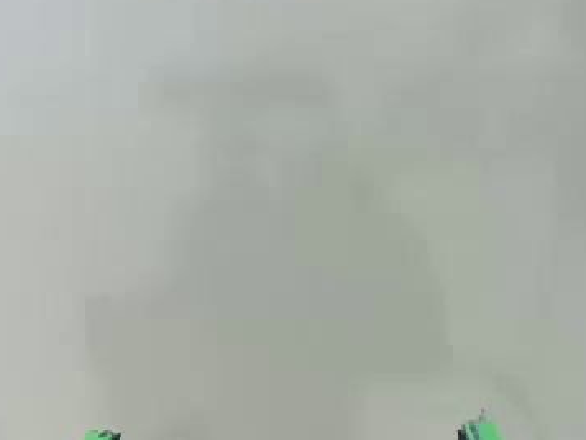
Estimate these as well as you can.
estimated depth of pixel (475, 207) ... 26.0 centimeters
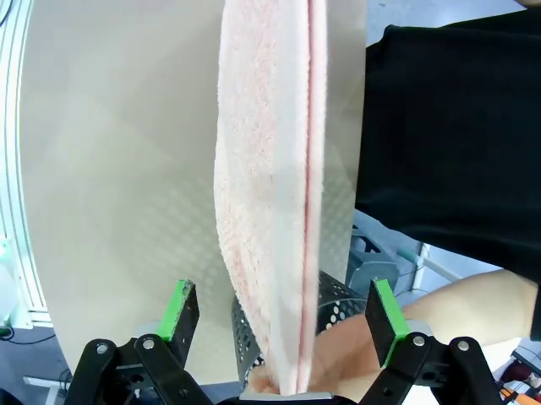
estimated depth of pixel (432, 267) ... 191.0 centimeters
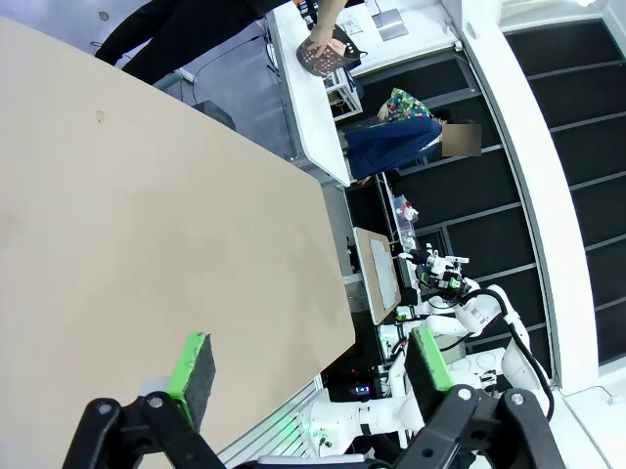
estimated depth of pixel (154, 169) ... 49.4 centimeters
